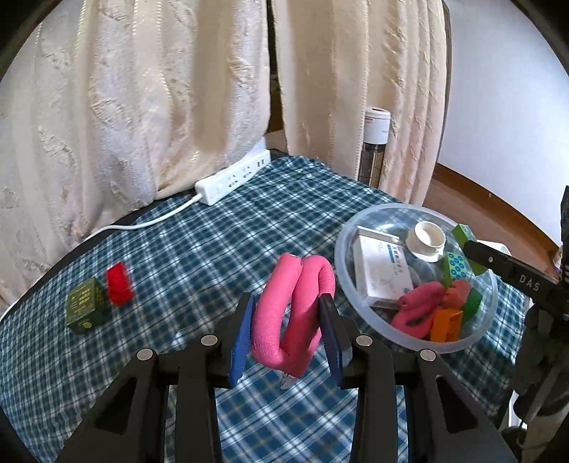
Which of the spot at (207, 82) or the spot at (266, 297) is the shorter distance from the camera?
spot at (266, 297)

Depth-wise, which is further back, the spot at (375, 260) or the spot at (228, 144)?
spot at (228, 144)

Tell me the distance between the camera and the spot at (424, 132). (Unit: millimeters) Leave out the unit.
985

When you look at this picture and think about how far things are from the camera, which would you say is nearer, the spot at (158, 202) or the spot at (223, 400)?
spot at (223, 400)

Give an estimate of the distance between the spot at (158, 202) and the spot at (207, 82). (Unit: millimeters) Leave out the unit.
261

Calculate the distance from the spot at (266, 297) to the spot at (424, 132). (Unit: millimeters) Leave out the unit.
1379

